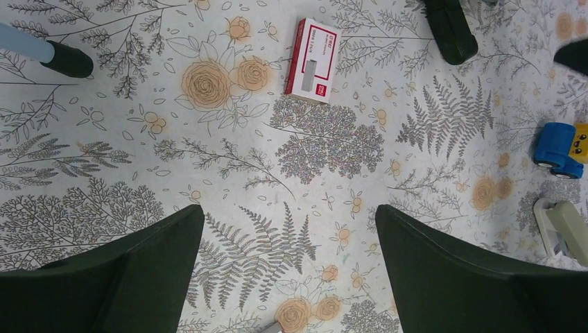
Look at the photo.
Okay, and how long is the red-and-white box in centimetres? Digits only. 6.8
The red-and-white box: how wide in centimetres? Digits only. 4.0
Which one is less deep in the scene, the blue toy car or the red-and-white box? red-and-white box
